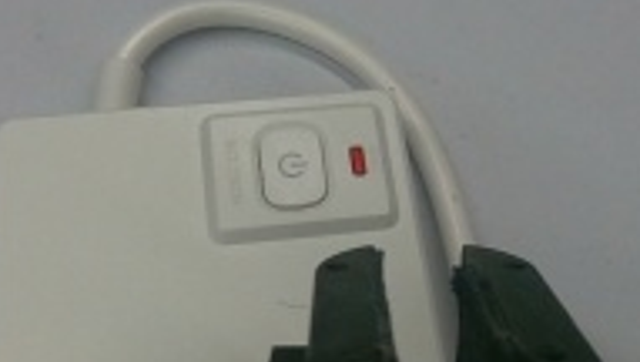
Between pixel (390, 5) and the red indicator at (360, 162), how far is it? (Use "not visible" if it's out of view.)
6.7 centimetres.

Please give distance of pixel (494, 172) from pixel (152, 98).
8.7 centimetres.

